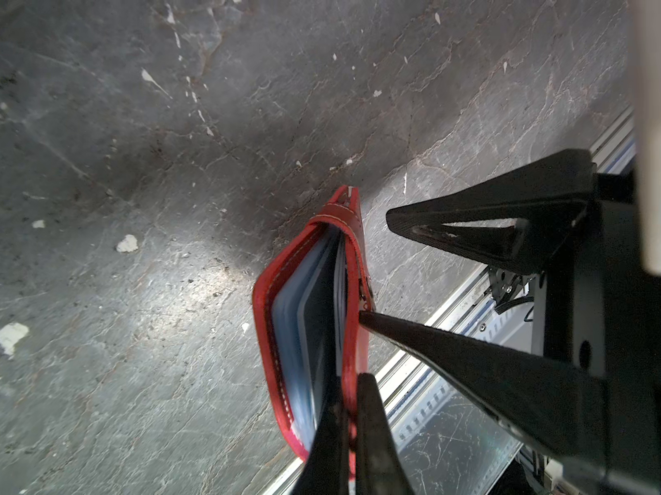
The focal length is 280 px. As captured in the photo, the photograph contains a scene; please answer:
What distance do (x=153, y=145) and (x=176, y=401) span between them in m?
0.129

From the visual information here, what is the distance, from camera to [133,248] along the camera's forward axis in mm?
130

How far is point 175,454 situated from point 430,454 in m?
0.325

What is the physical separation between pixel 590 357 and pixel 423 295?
0.560 ft

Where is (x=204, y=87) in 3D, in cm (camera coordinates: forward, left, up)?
(12.1, 5.3, 6.5)

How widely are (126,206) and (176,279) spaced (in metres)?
0.037

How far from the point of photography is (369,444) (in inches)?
2.62

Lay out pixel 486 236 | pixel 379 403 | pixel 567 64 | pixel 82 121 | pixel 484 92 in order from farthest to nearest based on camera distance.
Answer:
pixel 567 64
pixel 484 92
pixel 486 236
pixel 82 121
pixel 379 403

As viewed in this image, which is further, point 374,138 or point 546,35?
point 546,35

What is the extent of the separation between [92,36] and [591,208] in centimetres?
18.2

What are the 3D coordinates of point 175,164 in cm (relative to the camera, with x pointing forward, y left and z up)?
(12.6, 6.7, 3.4)

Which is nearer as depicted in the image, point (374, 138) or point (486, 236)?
point (486, 236)

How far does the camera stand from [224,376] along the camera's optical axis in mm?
177

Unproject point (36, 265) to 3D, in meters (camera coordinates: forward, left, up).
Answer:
(0.118, 0.112, -0.006)

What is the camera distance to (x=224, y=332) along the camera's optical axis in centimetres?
16.5

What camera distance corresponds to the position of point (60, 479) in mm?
153

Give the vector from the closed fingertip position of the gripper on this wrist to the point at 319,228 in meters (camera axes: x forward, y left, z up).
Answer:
(0.017, 0.012, 0.054)

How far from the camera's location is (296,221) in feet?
0.532

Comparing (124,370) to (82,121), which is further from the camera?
(124,370)

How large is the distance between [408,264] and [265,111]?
14.9 cm

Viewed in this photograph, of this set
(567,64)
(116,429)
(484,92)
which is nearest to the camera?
(116,429)

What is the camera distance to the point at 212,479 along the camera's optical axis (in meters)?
0.202

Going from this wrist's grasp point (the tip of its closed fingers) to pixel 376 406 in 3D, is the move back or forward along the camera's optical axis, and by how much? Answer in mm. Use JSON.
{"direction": "back", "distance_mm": 18}

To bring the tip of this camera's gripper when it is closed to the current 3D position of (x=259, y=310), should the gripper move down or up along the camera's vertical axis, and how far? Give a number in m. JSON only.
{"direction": "up", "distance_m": 0.029}

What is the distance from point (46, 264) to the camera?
0.119 meters

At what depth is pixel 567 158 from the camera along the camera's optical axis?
0.090m

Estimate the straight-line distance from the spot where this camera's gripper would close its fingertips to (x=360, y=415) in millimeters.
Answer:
21
